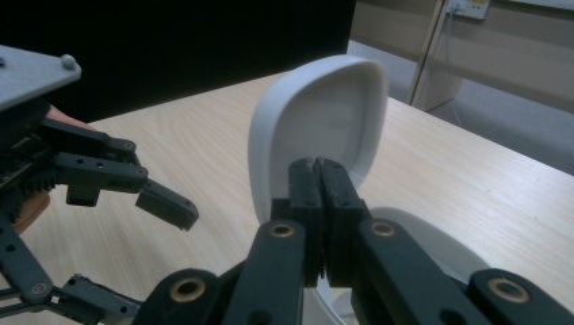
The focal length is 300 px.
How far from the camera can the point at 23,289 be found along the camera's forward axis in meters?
0.124

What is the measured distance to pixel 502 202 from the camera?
31.1cm

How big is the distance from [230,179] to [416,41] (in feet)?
5.284

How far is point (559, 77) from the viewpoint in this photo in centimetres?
122.8

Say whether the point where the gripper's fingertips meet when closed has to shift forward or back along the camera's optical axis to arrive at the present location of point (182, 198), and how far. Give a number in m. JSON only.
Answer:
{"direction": "forward", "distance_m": 0.090}

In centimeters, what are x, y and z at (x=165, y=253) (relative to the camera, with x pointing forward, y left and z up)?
(24.7, 10.1, -7.7)

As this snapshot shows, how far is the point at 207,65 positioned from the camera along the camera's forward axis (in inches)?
38.88

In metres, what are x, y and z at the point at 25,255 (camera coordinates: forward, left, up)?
(0.132, 0.118, -0.042)

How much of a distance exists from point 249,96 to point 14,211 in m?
0.375

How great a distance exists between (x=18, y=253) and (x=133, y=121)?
313 millimetres

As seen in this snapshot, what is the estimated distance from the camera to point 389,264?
0.058 metres

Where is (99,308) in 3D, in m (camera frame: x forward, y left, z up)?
(0.135, 0.086, -0.067)

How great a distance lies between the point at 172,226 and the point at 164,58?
768 millimetres

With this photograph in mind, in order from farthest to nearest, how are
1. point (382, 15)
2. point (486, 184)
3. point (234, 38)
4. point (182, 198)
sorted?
point (382, 15)
point (234, 38)
point (486, 184)
point (182, 198)

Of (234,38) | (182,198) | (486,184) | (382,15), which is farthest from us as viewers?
(382,15)

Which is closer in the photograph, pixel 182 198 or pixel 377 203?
pixel 182 198

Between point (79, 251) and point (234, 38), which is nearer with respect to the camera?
point (79, 251)

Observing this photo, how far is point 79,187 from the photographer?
177mm

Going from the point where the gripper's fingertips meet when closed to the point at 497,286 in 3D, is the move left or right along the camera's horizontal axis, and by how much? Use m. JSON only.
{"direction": "right", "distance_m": 0.032}

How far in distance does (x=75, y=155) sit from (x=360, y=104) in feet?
0.536

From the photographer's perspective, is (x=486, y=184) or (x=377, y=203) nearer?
(x=377, y=203)

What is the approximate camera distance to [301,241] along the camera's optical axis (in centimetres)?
6.6

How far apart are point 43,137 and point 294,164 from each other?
0.524 feet

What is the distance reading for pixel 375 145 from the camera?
0.154 metres

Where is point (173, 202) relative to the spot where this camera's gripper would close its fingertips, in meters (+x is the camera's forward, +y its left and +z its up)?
(0.081, 0.083, -0.020)

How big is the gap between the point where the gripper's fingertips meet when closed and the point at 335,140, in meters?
0.033

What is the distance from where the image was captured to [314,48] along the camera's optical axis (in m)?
1.264
